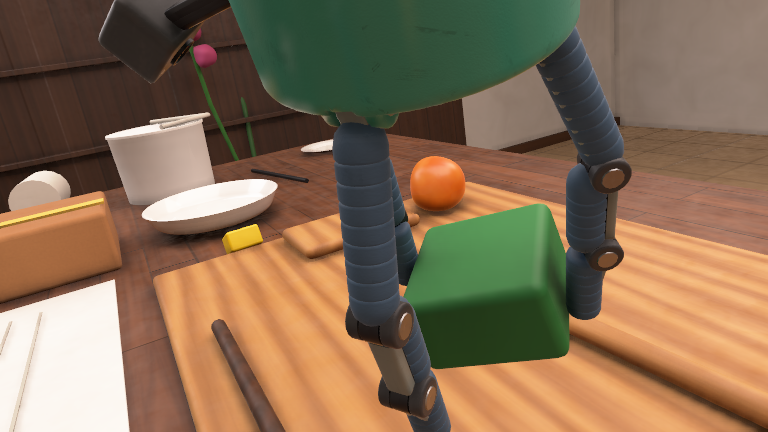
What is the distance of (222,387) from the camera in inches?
25.59

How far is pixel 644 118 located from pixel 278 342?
17.952 ft

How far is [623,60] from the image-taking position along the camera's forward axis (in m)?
5.328

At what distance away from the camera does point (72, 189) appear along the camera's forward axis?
9.451 ft

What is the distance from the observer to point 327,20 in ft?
0.387

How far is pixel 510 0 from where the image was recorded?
11.9 cm

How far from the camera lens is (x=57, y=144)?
9.201 feet

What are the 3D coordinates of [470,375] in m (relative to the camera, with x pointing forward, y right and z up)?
(0.599, 0.099, -0.182)

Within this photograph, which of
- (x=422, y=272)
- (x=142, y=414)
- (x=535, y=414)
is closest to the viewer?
(x=422, y=272)

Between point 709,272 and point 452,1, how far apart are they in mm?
779

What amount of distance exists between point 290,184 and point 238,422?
4.042ft

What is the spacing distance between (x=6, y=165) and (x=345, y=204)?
125.46 inches

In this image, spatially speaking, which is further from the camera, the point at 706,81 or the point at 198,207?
the point at 706,81

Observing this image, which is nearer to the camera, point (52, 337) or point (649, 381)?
point (649, 381)

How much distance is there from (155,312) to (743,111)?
5.056 m

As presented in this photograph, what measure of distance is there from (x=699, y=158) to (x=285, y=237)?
394.1 centimetres

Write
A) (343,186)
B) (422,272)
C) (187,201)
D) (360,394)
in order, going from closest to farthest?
(343,186)
(422,272)
(360,394)
(187,201)

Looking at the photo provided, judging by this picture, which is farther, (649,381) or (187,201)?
(187,201)

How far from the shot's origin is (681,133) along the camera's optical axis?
483.7cm

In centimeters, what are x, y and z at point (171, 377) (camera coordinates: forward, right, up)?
(73.4, -29.8, -22.6)

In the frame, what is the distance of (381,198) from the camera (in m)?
0.146

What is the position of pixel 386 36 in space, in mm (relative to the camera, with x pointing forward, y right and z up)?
(118, 1, 40)

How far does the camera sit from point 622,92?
5.439m
